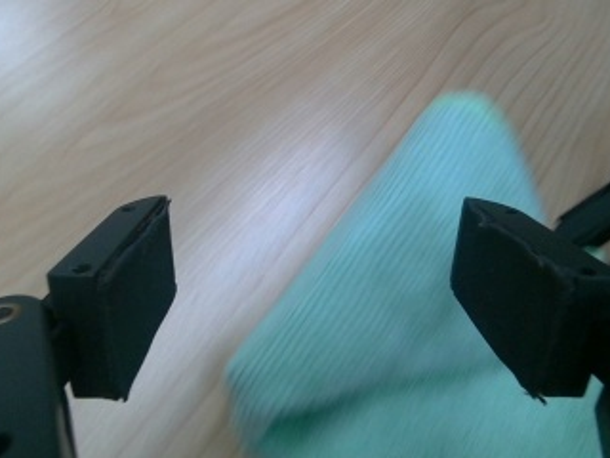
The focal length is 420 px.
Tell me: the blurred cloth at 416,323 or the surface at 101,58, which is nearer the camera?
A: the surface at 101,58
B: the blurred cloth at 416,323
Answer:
B: the blurred cloth at 416,323
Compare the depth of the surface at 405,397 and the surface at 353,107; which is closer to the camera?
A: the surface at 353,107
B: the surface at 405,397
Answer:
B: the surface at 405,397
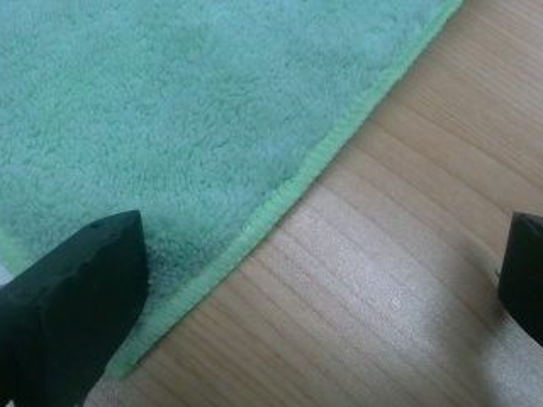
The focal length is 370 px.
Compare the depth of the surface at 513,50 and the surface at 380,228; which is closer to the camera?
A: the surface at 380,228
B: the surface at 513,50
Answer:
A: the surface at 380,228
